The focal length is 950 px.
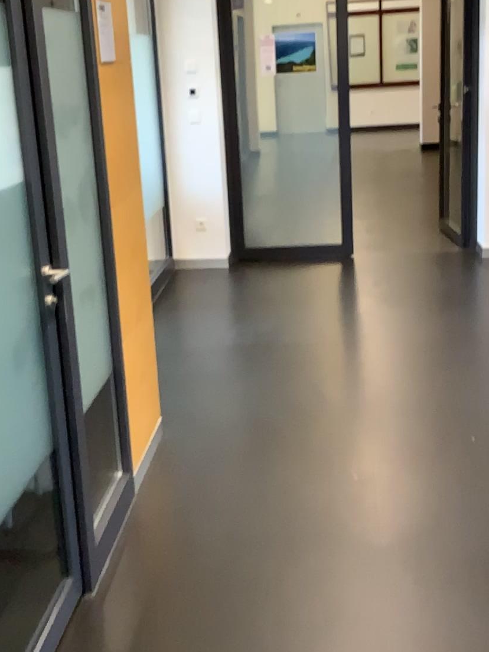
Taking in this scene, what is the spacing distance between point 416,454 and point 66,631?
5.33 feet

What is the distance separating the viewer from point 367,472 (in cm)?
365

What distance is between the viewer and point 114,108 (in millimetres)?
3435

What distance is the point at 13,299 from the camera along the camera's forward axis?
96.3 inches

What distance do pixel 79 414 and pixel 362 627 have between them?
103cm

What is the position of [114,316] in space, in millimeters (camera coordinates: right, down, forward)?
(-469, -33, 3443)

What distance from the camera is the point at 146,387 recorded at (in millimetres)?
3682

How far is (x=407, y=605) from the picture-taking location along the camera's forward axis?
9.13 ft

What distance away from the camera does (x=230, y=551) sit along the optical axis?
10.3 feet

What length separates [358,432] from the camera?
13.2ft

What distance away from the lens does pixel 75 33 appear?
291 cm

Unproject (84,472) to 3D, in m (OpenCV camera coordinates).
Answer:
(-0.51, 0.47, 3.08)

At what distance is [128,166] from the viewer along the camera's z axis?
3.58 meters

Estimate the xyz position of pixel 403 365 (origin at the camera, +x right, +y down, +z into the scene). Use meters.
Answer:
(0.79, 0.20, 4.76)
